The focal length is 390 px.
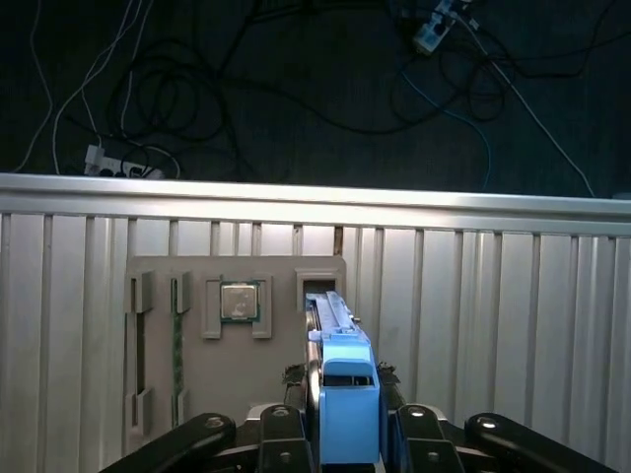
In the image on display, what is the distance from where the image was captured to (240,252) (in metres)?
0.38

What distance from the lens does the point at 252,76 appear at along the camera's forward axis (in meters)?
1.18

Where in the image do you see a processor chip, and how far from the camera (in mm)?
(238, 302), 356 mm

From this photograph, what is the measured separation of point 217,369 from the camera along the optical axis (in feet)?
1.21

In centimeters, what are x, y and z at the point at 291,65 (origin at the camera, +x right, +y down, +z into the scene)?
(-7.3, -53.6, 118.3)

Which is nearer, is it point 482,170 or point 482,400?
point 482,400

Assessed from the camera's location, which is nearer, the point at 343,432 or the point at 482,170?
the point at 343,432

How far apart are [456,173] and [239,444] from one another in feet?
4.03

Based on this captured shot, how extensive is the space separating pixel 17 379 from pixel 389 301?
366mm

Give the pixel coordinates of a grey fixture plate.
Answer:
[275, 375]

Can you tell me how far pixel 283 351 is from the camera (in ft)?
1.22

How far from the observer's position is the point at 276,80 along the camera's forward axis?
1.19 m

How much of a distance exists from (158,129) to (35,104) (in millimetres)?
399

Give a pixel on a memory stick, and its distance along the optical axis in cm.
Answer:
(176,346), 35.2 cm

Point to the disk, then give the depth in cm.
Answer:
(334, 321), 18.0 cm

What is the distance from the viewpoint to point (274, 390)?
37.1 centimetres

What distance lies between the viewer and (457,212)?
0.38m

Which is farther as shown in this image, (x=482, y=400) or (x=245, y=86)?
(x=245, y=86)

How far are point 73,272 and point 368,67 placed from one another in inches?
42.10

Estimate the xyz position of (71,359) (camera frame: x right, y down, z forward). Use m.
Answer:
(-0.234, 0.113, 0.370)

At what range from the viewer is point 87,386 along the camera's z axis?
371 mm

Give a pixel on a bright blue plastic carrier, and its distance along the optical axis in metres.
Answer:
(351,409), 0.130 metres
